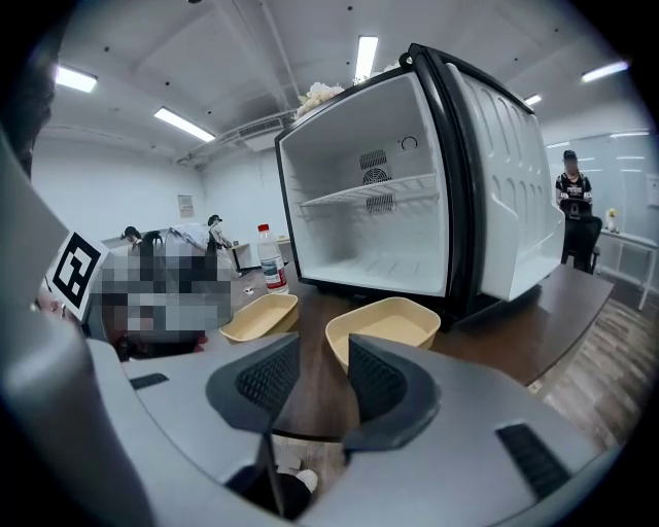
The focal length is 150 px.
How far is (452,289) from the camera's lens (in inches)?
8.36

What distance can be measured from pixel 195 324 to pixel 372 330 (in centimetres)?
26.8

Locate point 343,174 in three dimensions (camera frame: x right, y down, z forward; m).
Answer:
(0.059, -0.306, 0.519)

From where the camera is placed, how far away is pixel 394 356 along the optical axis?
0.07 metres

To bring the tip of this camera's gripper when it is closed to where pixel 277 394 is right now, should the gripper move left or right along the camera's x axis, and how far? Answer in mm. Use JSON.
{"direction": "left", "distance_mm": 23}

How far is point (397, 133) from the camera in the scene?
1.170 ft

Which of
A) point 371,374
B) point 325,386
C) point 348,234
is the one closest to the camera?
point 371,374

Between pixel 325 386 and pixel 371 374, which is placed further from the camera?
pixel 325 386

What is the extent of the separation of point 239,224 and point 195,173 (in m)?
1.92

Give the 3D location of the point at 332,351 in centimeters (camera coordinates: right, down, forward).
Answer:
(0.8, 15.5, 23.9)

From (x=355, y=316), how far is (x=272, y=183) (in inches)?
149.86

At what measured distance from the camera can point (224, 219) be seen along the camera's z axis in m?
3.56

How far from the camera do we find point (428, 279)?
0.29 metres

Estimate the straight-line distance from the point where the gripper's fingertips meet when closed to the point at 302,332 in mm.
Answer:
218

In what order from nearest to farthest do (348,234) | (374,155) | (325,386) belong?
(325,386) < (374,155) < (348,234)

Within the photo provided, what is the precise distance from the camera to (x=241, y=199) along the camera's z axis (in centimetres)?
343.4

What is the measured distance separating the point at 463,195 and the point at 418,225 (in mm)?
270

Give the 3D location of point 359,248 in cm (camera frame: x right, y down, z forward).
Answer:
(12.0, -3.9, 56.1)

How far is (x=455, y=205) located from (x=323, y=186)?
0.43 meters

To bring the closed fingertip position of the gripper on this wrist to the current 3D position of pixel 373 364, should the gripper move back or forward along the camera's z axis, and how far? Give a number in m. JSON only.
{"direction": "back", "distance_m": 0.025}

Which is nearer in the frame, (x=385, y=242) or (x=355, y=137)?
(x=355, y=137)

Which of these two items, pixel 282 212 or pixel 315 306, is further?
pixel 282 212

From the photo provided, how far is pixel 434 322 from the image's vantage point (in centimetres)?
20.9

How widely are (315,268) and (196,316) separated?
1.307 feet

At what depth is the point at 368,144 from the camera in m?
0.42

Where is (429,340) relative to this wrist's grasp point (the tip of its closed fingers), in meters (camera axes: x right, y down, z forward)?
(0.155, 0.063, 0.079)

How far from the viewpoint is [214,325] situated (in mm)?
125
